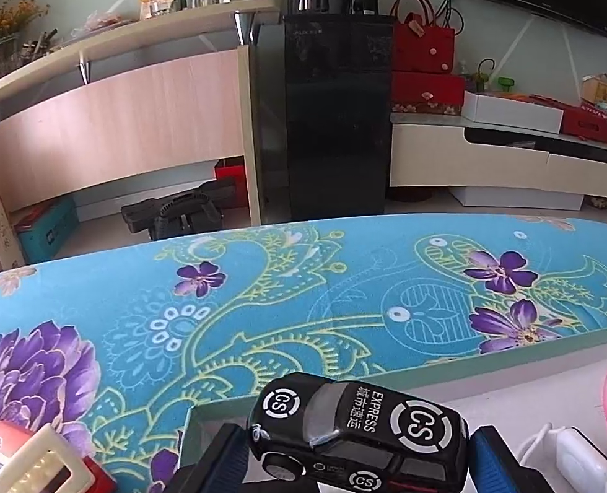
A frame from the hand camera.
* **camera-to-point x=482, y=473 distance:** 8.5 centimetres
* **3D distance between point x=301, y=322 and point x=573, y=329:** 20.4 centimetres
* **point x=301, y=322 depth value:** 25.3 centimetres
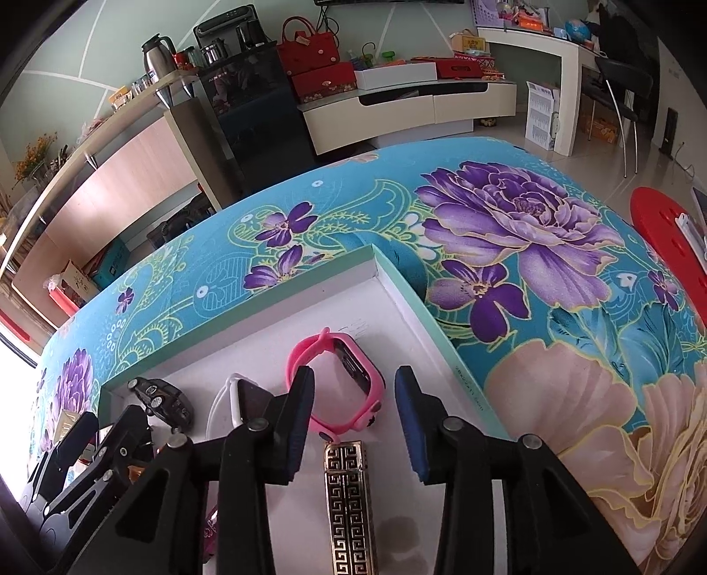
* **camera-to-point x=434, y=137 distance:** 125.9 centimetres
* **3D distance between point x=484, y=222 and point x=227, y=235:** 27.1 centimetres
* **point x=387, y=515 depth value:** 11.0 centimetres
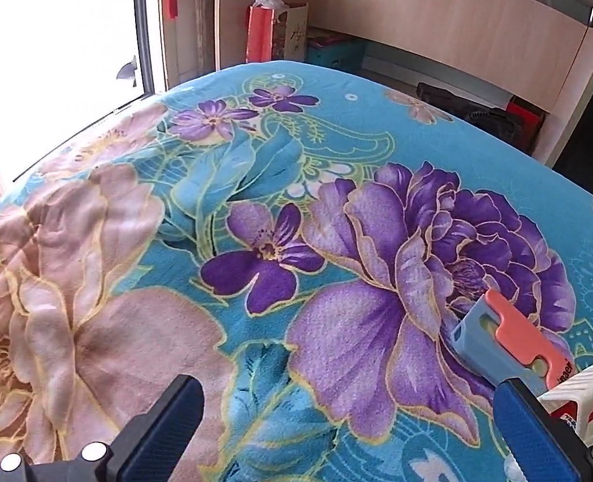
* **camera-to-point x=112, y=24 distance:** 122.5 centimetres
* **3D distance between point x=330, y=139 and point x=112, y=24:** 161.2 centimetres
* **point x=255, y=8 depth value:** 105.5 centimetres
